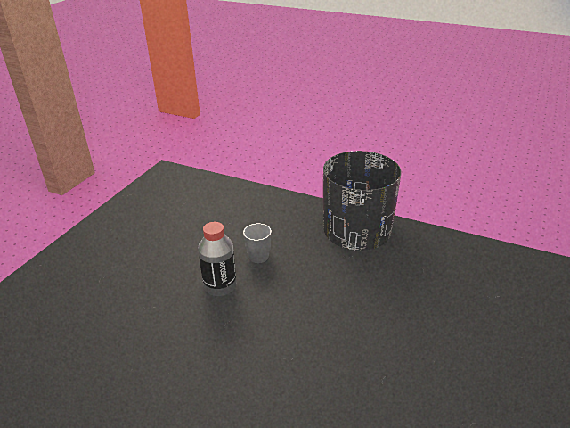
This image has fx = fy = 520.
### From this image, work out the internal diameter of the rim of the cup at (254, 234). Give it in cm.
4.3 centimetres

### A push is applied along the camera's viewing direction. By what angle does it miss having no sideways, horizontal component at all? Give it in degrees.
55 deg

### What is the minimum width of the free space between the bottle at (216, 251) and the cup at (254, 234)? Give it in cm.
4.0 centimetres

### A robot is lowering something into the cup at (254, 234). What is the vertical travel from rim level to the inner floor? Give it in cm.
4.8 centimetres

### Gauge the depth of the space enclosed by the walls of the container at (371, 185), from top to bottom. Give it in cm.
12.0 centimetres

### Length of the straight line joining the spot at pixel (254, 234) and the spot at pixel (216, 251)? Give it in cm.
12.9 centimetres

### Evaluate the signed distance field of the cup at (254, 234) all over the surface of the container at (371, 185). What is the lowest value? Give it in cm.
10.5 centimetres

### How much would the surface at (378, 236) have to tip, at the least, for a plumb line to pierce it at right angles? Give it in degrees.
87 deg

